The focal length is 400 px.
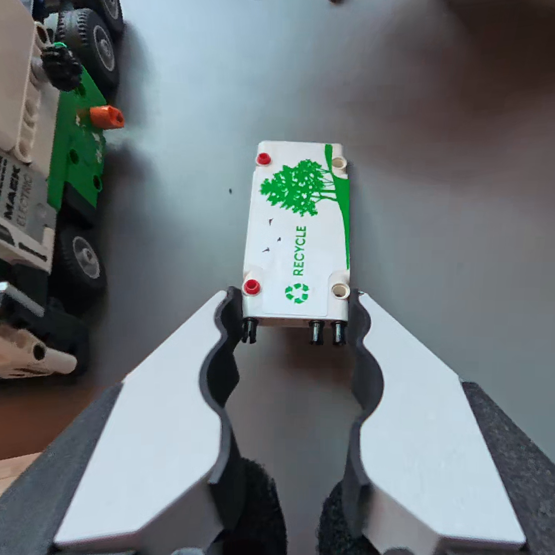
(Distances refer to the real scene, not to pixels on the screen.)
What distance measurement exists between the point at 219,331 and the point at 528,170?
0.157 m

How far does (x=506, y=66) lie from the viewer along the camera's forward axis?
8.05 inches

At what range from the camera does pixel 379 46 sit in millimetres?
219

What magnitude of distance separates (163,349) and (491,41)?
21.4cm

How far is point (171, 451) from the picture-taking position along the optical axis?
7.3 centimetres

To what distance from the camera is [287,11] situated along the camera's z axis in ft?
0.770

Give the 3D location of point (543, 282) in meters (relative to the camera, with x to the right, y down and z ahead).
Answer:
(0.109, 0.004, 0.161)

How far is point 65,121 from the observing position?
174 mm

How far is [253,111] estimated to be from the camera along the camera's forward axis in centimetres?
21.3

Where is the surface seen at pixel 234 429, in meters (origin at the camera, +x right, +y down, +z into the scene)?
(-0.017, 0.062, 0.153)

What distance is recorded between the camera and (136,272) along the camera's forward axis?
0.611ft

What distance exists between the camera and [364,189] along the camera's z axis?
0.618 feet

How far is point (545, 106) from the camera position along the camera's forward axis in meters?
0.194

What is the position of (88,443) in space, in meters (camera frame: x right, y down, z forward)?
(-0.037, 0.033, 0.076)
